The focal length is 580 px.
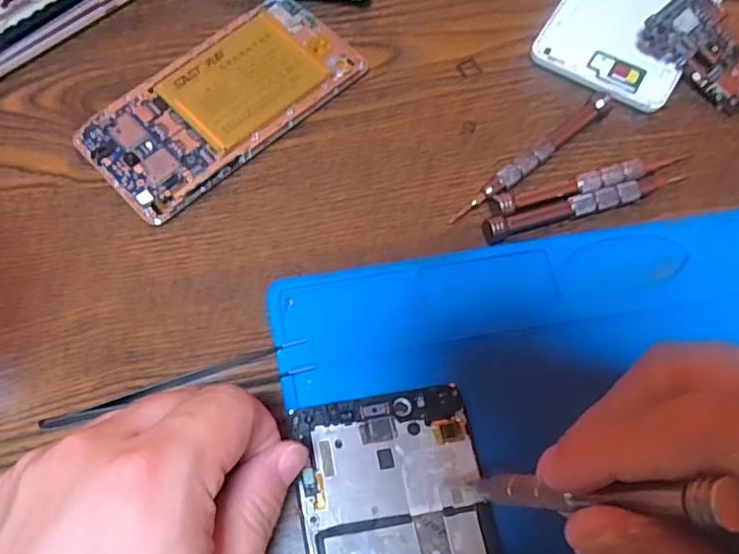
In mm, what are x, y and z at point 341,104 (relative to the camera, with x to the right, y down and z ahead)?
(-16, -87, 315)

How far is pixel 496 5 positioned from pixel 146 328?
0.259 m

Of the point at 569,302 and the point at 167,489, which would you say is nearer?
the point at 167,489

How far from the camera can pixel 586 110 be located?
1.036 feet

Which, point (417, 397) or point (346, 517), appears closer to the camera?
point (346, 517)

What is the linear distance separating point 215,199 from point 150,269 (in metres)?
0.047

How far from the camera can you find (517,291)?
271 mm

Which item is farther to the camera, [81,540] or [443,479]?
[443,479]

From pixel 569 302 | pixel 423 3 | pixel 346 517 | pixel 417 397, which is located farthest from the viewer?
pixel 423 3

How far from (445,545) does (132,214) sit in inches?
8.03

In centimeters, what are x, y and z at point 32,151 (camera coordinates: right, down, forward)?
(-17.0, -6.3, 28.9)

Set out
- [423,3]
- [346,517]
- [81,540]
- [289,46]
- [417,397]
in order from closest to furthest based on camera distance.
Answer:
[81,540] → [346,517] → [417,397] → [289,46] → [423,3]

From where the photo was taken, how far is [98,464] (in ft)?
0.472

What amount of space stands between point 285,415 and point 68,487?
102 mm

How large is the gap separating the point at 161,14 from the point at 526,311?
255 millimetres

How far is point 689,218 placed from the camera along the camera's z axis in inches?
11.83

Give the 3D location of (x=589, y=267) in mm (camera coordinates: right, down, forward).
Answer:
(99, -2, 281)

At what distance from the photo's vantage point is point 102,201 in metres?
0.278

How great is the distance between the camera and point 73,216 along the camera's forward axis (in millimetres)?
274

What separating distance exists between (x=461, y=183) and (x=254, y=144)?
0.337 ft

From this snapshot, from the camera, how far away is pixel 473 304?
268 millimetres

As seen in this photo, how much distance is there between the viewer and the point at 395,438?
232mm

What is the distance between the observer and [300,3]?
339 mm
